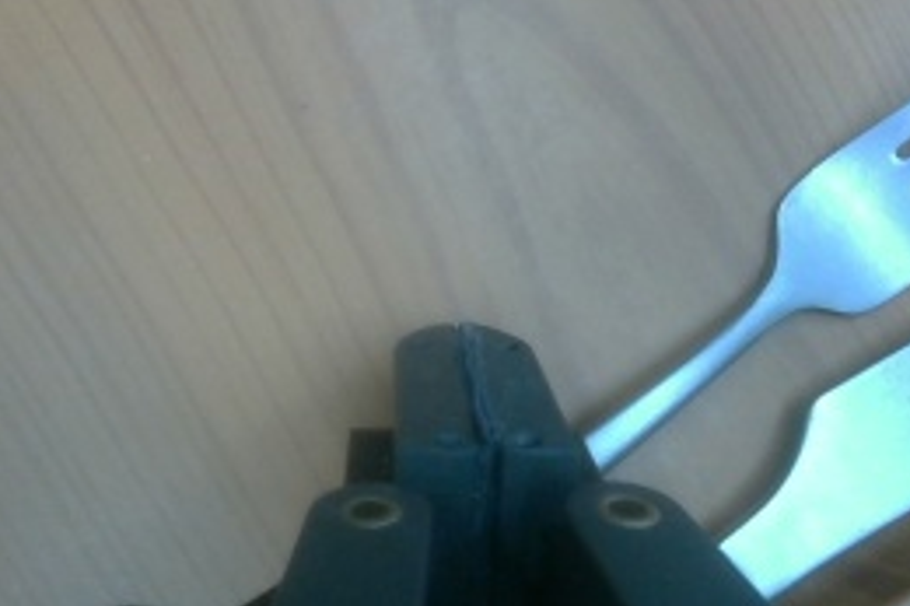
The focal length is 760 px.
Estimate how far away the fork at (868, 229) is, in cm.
12.2
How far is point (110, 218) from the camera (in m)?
0.11
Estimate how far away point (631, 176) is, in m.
0.12
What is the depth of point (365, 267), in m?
0.11
